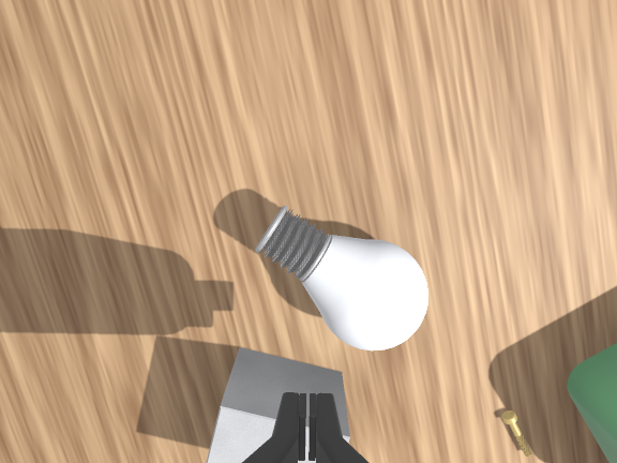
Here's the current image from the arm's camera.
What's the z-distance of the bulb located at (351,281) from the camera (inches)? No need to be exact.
around 8 in
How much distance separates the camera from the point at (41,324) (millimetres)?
around 254 mm
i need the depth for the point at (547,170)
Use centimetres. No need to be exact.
around 24 cm
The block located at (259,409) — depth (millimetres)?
around 206 mm
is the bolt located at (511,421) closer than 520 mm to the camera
yes
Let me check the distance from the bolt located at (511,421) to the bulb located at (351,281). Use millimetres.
around 133 mm
